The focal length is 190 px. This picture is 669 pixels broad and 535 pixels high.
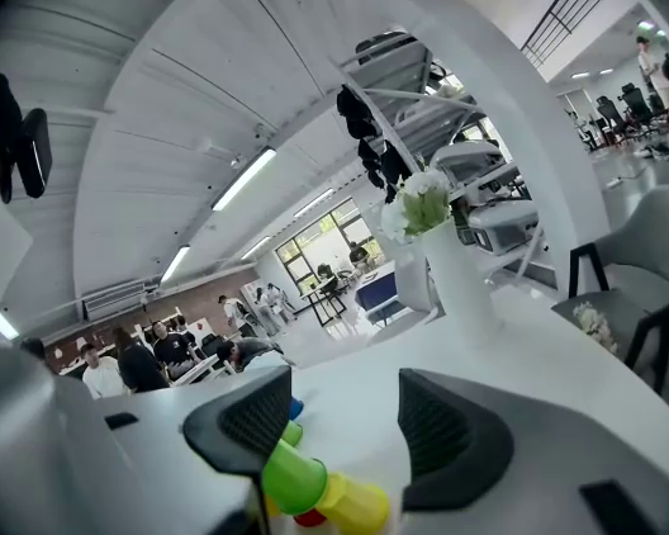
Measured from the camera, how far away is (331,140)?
304.2cm

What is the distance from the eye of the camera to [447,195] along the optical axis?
261 mm

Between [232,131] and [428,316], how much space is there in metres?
2.603

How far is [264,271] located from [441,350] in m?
4.867

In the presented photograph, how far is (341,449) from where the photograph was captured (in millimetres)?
238

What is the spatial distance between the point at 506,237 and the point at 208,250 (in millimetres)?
5157

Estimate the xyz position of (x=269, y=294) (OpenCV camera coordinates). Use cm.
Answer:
(-156.9, 64.5, 443.9)

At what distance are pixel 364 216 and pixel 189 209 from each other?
11.599 ft

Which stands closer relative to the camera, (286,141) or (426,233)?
(426,233)

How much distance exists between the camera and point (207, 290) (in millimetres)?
4309

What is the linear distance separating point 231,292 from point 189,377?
3025mm

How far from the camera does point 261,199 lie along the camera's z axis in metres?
3.699

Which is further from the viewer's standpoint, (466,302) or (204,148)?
(204,148)

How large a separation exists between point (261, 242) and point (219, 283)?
1.556 meters

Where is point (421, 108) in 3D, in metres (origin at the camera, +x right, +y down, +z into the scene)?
(0.407, -0.778, 0.722)

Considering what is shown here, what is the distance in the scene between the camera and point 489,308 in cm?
27.2

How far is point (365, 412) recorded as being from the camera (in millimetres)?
295

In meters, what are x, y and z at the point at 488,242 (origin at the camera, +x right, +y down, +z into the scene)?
(0.848, -0.146, 0.873)

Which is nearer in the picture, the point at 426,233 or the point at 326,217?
the point at 426,233

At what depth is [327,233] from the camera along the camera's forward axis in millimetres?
4494

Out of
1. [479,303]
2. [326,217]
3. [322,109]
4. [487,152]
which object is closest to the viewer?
[479,303]

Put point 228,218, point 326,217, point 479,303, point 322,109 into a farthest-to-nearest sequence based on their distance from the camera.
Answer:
1. point 326,217
2. point 228,218
3. point 322,109
4. point 479,303

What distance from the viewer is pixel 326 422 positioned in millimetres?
317
